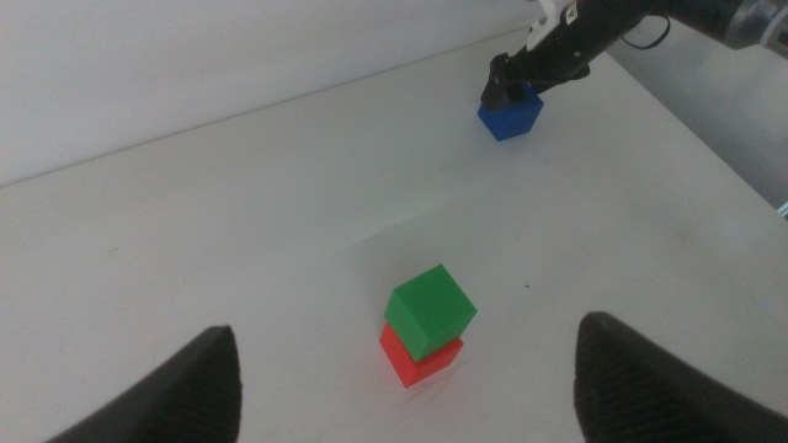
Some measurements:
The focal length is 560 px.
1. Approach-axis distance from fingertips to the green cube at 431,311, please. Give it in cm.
26.7
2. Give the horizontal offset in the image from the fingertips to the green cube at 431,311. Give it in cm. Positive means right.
+2.4
